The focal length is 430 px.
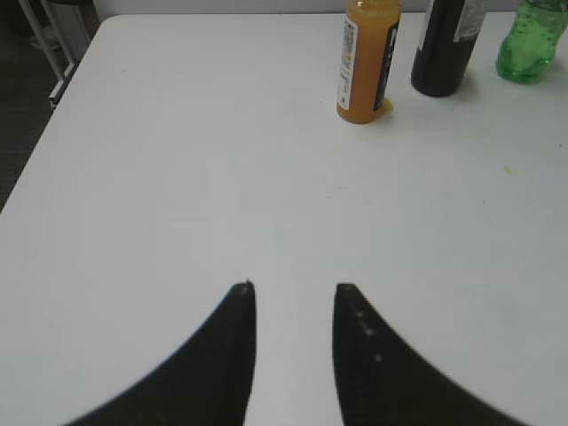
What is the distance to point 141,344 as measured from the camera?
301 mm

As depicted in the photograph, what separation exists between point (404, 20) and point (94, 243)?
1.547ft

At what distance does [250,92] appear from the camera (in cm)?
48.2

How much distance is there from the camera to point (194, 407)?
0.213 feet

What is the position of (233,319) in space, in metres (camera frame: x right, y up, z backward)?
(-0.012, -0.026, -0.095)

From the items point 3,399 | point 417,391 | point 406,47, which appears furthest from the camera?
point 406,47

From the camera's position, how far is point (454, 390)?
70mm

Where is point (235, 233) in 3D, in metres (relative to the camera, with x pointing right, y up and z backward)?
(-0.042, -0.027, -0.361)

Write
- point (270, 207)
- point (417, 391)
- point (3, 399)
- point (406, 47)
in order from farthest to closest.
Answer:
point (406, 47) → point (270, 207) → point (3, 399) → point (417, 391)

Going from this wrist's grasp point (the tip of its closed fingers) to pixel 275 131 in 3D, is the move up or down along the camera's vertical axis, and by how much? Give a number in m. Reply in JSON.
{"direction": "up", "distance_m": 0.103}

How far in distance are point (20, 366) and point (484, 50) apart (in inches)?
22.29

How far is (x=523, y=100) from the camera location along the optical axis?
47.3 centimetres

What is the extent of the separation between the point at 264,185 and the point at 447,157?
177 mm

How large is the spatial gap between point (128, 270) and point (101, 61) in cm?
29.9

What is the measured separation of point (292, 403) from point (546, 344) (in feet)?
0.587

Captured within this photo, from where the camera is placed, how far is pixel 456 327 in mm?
310

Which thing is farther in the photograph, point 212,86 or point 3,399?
point 212,86

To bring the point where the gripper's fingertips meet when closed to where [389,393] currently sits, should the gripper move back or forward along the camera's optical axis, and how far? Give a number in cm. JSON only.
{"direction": "back", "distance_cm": 5.0}

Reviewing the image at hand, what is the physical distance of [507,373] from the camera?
29.0 cm

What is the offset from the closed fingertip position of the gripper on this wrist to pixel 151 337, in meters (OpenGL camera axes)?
(-0.096, -0.063, -0.184)

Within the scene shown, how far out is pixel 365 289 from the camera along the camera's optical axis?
0.328m

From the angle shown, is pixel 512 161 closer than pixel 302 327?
No

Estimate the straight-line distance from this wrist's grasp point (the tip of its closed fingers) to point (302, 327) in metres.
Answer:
0.198

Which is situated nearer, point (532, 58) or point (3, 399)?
point (3, 399)

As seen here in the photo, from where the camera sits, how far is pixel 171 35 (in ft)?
1.820

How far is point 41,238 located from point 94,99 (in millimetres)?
180

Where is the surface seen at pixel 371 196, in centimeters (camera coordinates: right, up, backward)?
(7.5, 0.4, -38.7)
